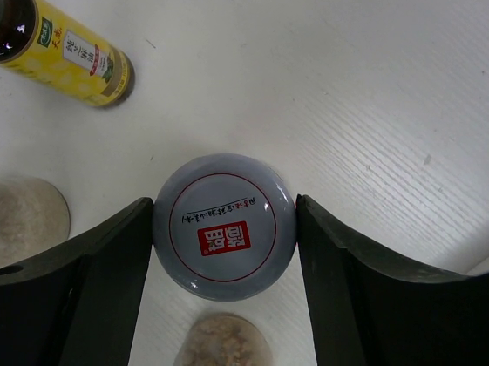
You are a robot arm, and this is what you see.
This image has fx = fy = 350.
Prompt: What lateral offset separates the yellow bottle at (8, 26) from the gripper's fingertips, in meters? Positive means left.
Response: 0.088

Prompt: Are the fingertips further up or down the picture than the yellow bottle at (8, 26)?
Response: down

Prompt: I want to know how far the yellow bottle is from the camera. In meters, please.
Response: 0.139

